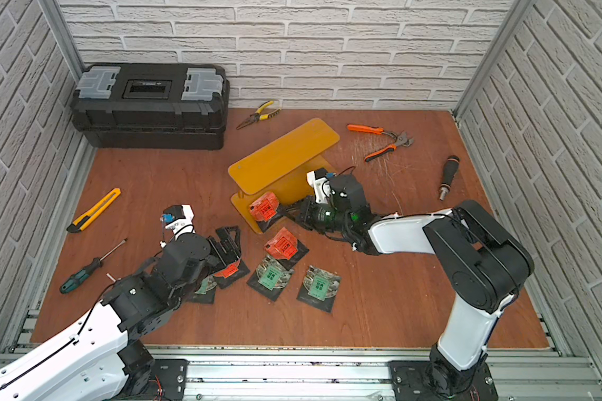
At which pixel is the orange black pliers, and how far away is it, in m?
(401, 140), 1.145 m
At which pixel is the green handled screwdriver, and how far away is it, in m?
(77, 279), 0.862 m
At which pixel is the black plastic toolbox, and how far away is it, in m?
(177, 107), 0.998 m
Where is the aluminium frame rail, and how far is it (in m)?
(215, 382), 0.768 m
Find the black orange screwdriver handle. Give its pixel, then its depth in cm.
(452, 163), 108.0 cm
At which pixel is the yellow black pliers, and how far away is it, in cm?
(249, 120), 119.8 cm
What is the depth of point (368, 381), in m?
0.770
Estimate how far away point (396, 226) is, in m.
0.648
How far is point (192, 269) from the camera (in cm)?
58.8
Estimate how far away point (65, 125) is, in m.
1.088
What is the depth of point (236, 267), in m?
0.899
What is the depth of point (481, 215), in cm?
54.5
